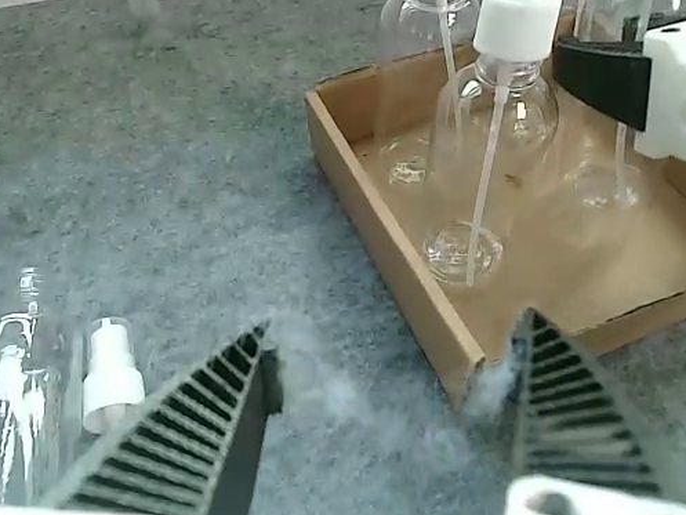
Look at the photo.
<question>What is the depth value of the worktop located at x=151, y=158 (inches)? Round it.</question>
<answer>13 in</answer>
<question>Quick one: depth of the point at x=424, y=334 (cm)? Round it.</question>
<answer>24 cm</answer>
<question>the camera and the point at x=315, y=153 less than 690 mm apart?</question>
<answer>yes</answer>
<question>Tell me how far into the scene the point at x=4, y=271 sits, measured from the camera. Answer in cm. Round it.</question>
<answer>28 cm</answer>
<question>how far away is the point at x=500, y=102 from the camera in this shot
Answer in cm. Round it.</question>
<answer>20 cm</answer>
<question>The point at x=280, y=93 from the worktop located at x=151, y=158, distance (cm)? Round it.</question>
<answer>8 cm</answer>
